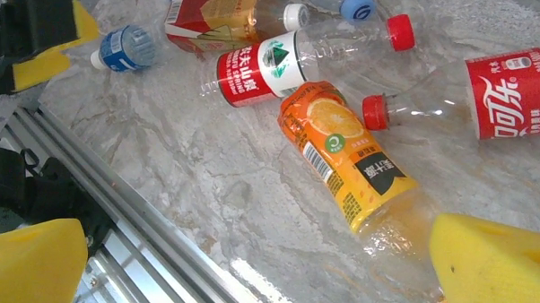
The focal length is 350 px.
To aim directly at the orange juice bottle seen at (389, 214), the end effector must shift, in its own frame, down.
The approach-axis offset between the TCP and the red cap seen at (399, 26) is 23.6 centimetres.
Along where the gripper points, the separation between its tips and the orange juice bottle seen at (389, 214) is 11.9 centimetres.
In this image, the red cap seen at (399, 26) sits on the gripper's right.
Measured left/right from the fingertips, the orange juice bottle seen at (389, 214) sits 9.5 centimetres right.
